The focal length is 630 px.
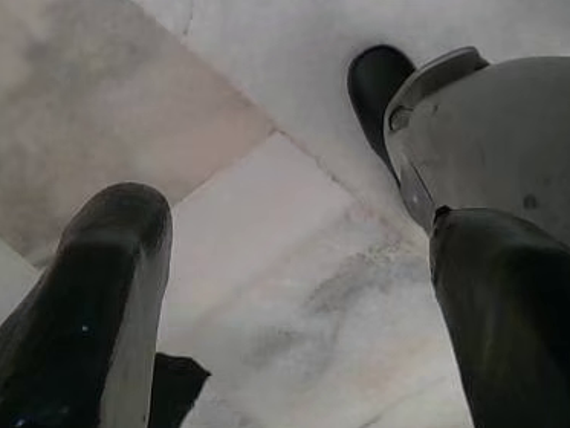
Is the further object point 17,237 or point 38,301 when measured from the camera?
point 17,237

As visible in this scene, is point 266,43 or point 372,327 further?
point 372,327

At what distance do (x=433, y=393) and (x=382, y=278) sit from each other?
154mm

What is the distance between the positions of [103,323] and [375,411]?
0.726m

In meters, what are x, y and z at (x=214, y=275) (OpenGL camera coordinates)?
(-0.078, -0.068, -0.698)

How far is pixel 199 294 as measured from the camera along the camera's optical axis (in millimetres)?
706

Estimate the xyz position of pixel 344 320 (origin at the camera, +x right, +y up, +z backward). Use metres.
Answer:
(0.065, -0.116, -0.709)

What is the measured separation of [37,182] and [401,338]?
0.437m

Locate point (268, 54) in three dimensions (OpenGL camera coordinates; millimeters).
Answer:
(-17, 160, -612)

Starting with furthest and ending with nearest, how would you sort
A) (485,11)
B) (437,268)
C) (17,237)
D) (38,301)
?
1. (17,237)
2. (485,11)
3. (437,268)
4. (38,301)

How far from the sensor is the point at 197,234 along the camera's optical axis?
26.80 inches

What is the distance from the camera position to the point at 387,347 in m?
0.718

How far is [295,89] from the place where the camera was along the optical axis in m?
0.623

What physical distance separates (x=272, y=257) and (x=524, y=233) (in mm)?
602

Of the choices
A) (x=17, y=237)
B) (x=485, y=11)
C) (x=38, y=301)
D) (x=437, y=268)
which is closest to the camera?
(x=38, y=301)

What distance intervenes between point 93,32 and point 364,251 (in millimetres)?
364

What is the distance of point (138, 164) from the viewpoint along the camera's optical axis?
2.154 feet

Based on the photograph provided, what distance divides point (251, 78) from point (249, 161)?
86 mm

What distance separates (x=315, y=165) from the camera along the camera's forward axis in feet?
2.128

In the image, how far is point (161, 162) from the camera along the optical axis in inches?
25.77

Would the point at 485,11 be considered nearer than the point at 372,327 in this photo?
Yes

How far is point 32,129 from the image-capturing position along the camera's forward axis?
649 millimetres

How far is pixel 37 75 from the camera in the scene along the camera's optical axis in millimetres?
630
